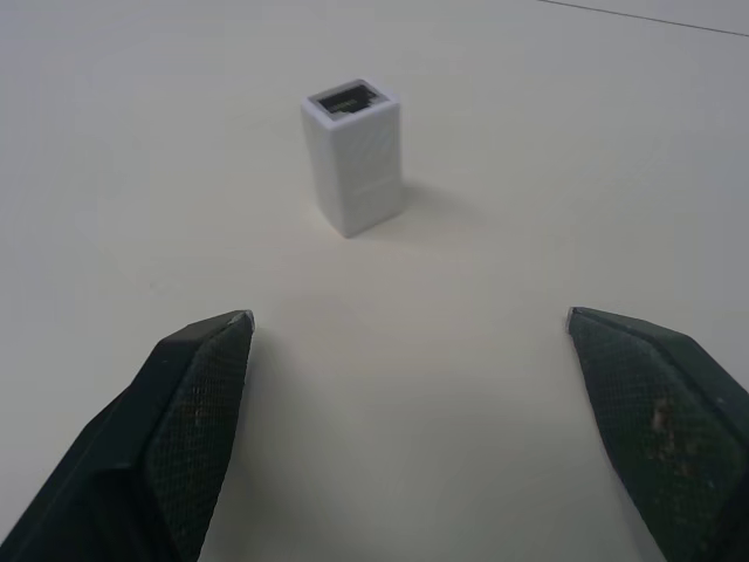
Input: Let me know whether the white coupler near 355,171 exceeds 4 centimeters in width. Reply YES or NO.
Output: NO.
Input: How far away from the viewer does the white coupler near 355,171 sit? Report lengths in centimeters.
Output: 11 centimeters.
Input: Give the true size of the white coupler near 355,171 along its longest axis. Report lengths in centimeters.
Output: 4 centimeters.
